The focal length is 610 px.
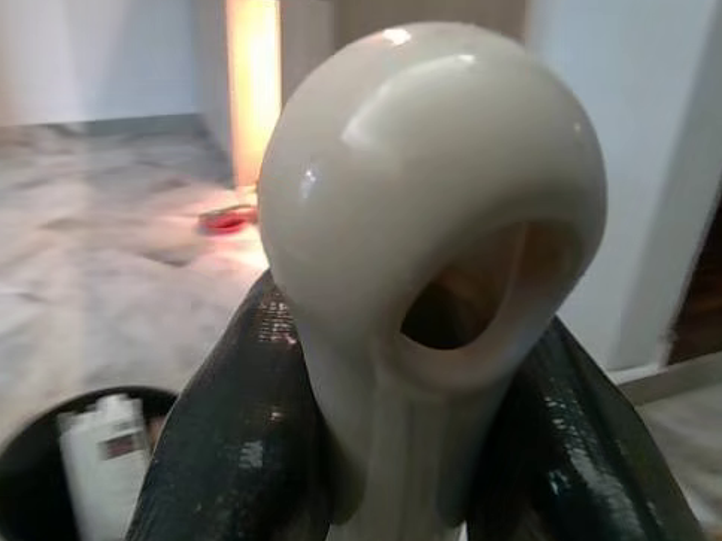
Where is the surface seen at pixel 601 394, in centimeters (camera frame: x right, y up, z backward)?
(2.7, -1.4, -7.0)

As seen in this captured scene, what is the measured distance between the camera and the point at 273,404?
0.208 ft

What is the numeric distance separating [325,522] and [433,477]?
0.015 metres

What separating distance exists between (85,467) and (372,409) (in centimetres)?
90.9

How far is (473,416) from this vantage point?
0.204 feet

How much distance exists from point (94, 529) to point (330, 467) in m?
0.903

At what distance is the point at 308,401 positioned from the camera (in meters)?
0.065

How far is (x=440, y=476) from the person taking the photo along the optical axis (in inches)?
2.64

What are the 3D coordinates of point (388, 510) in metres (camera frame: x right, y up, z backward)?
(0.003, -0.027, -0.071)

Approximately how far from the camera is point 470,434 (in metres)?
0.064

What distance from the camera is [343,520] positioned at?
0.248 feet

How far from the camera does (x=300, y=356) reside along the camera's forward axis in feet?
0.219

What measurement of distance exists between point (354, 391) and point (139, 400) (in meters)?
0.901

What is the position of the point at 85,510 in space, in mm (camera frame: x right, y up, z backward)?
(-379, -331, -836)

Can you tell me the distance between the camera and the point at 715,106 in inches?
37.57

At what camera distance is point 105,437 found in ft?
2.787
